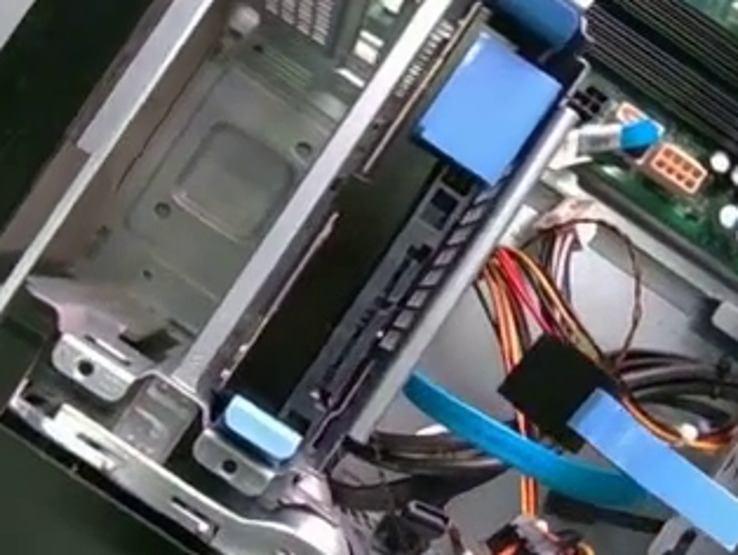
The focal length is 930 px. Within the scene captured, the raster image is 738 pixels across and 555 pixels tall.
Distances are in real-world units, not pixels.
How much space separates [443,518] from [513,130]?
0.424ft

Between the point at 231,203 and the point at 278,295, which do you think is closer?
the point at 278,295

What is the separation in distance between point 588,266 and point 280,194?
0.120 meters

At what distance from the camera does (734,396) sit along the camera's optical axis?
0.309 meters

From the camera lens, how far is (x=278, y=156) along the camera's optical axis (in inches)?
13.84

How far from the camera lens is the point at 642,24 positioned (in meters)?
0.347

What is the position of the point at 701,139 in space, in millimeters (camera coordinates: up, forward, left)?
(51, 353, -122)

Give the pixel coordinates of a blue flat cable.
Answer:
[600,438]

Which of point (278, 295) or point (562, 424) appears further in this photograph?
point (278, 295)

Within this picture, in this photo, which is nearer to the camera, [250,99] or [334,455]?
[334,455]

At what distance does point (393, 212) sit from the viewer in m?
0.203

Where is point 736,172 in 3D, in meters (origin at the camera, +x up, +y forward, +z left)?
(0.037, 0.344, -0.131)

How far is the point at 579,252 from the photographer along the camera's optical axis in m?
0.358

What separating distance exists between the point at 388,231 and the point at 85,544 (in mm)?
89

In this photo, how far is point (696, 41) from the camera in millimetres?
349

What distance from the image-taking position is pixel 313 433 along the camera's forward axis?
201mm

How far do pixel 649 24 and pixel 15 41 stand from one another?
246 millimetres

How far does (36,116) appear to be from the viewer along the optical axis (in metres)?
0.174
